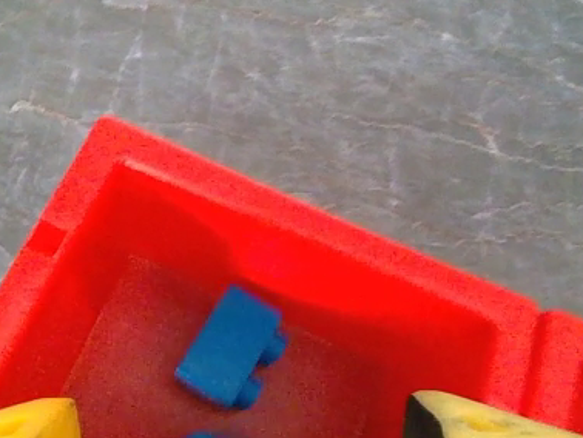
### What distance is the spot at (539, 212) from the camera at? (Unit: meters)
0.260 m

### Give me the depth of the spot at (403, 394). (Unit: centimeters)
19.8 cm

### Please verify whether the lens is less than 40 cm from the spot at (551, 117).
yes

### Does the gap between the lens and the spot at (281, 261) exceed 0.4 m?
no

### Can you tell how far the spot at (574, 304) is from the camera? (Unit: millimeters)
248 mm

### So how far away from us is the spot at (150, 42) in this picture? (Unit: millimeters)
248 mm

